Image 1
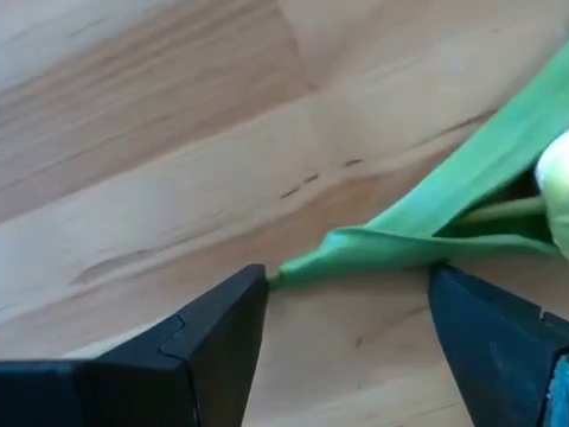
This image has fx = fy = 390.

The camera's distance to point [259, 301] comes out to 96 millimeters.
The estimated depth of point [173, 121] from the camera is 112 millimeters.
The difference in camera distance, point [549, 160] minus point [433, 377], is -29 millimeters.
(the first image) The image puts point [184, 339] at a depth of 65 millimeters.
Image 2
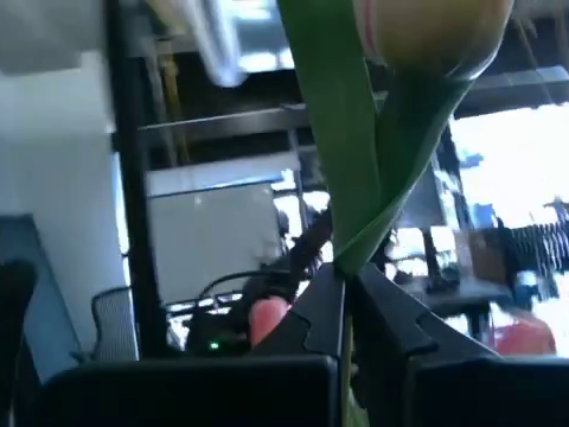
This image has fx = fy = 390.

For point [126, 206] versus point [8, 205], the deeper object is point [8, 205].
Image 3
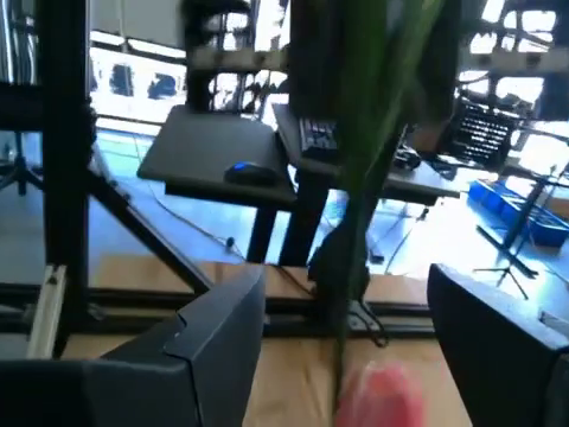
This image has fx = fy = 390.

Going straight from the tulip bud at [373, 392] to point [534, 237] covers 3891 millimeters.
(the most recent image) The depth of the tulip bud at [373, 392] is 534 millimeters.
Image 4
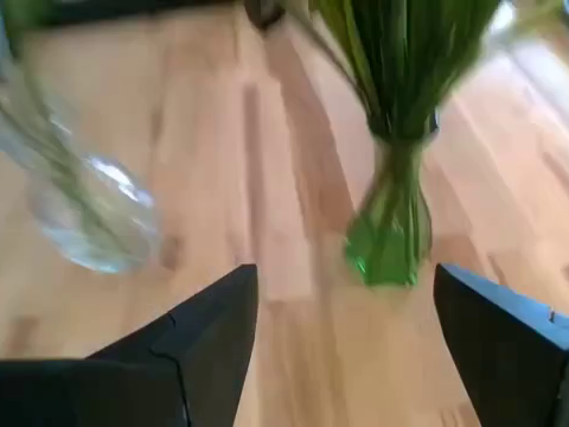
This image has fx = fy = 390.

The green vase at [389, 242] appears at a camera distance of 251 millimeters.
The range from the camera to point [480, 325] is 78 millimeters.
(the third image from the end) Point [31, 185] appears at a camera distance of 3270 millimeters.
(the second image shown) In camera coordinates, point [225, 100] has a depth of 3550 millimeters.
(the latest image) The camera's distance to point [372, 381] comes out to 241 millimeters.
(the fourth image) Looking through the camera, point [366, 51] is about 156 millimeters away.
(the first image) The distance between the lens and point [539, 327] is 64 millimeters.
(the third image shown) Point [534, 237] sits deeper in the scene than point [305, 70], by 3465 millimeters.
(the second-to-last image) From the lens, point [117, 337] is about 528 millimeters away.
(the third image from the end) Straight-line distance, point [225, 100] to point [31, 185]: 1734 millimeters.
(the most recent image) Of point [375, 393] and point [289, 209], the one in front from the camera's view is point [375, 393].
